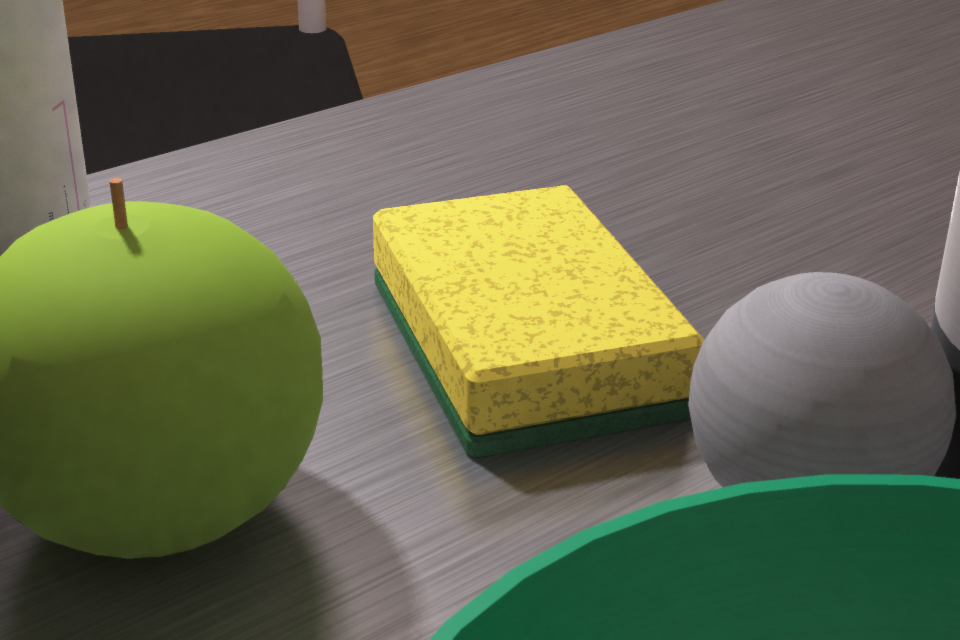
* **depth of the sponge at pixel (532, 320):** 36 cm.
* **the ball at pixel (821, 384) camera range:** 29 cm.
* **farther object (the point at (623, 313) | the point at (906, 357)):** The point at (623, 313).
* **the point at (480, 23) depth value:** 293 cm.
